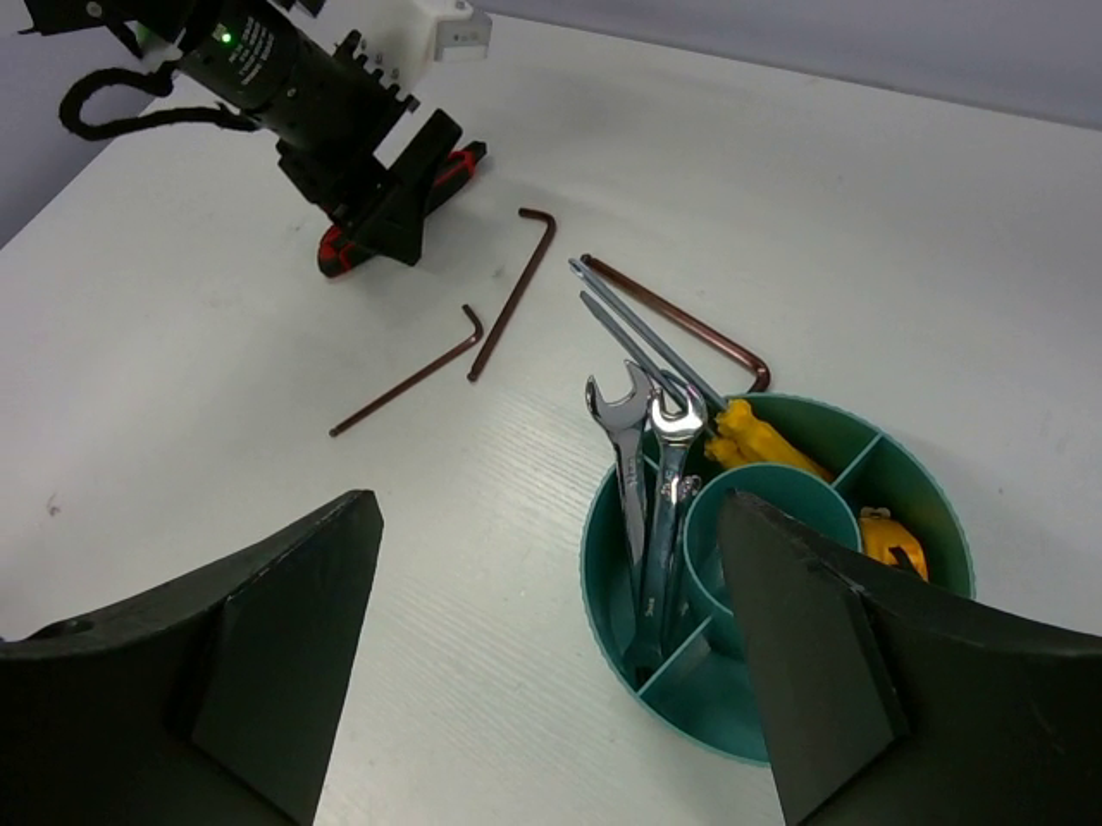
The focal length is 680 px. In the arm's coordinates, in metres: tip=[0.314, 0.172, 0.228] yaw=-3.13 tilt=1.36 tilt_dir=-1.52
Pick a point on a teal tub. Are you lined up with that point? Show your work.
Teal tub: at (603, 603)
Going straight down, the gripper lands at: (629, 644)
Error right in the image ≈ -0.010 m
Error up in the image ≈ 0.016 m
Image right, in the arm's axes = (cos(yaw), sin(yaw)) = (cos(-3.13), sin(-3.13)) = (-1.000, -0.012)
Image up, in the arm's axes = (-sin(yaw), cos(yaw)) = (0.012, -1.000)
Move = error right × image right + error up × image up = -0.010 × (-1.000, -0.012) + 0.016 × (0.012, -1.000) = (0.010, -0.016) m
Target = tip + move = (0.314, 0.172) + (0.010, -0.016) = (0.324, 0.156) m
Length of the move = √(0.010² + (-0.016)²) = 0.019 m
Lined up (within 0.02 m)? 0.019 < 0.02, so yes
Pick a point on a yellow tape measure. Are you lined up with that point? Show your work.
Yellow tape measure: at (889, 537)
Going straight down, the gripper lands at: (629, 644)
Error right in the image ≈ 0.108 m
Error up in the image ≈ 0.033 m
Image right, in the arm's axes = (cos(yaw), sin(yaw)) = (cos(-3.13), sin(-3.13)) = (-1.000, -0.012)
Image up, in the arm's axes = (-sin(yaw), cos(yaw)) = (0.012, -1.000)
Move = error right × image right + error up × image up = 0.108 × (-1.000, -0.012) + 0.033 × (0.012, -1.000) = (-0.108, -0.034) m
Target = tip + move = (0.314, 0.172) + (-0.108, -0.034) = (0.206, 0.138) m
Length of the move = √((-0.108)² + (-0.034)²) = 0.113 m
Lined up (within 0.02 m)? 0.113 ≥ 0.02, so no
